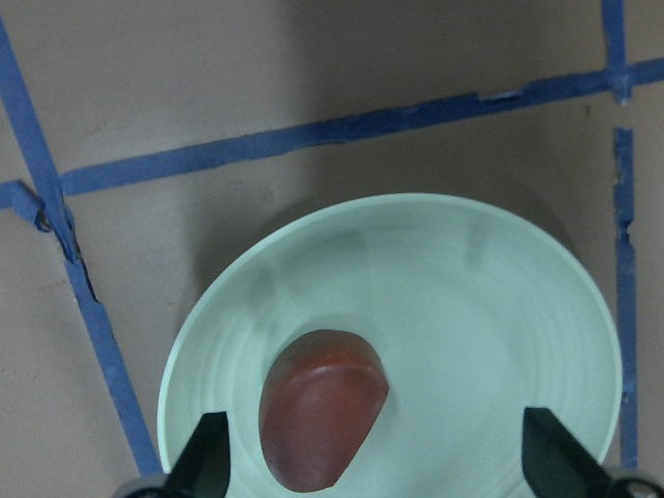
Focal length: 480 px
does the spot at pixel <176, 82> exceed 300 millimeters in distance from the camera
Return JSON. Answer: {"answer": false}
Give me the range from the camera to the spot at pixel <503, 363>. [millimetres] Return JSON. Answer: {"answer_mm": 226}
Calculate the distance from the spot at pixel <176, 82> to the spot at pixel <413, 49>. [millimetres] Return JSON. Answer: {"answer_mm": 92}
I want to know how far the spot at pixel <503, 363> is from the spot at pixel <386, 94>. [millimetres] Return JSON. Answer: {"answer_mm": 134}
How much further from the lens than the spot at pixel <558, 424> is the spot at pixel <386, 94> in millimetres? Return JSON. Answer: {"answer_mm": 60}
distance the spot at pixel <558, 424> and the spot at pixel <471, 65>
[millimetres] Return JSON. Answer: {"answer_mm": 137}
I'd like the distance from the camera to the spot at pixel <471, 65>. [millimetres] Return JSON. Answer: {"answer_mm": 193}
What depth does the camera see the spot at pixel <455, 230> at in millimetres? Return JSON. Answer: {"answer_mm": 197}
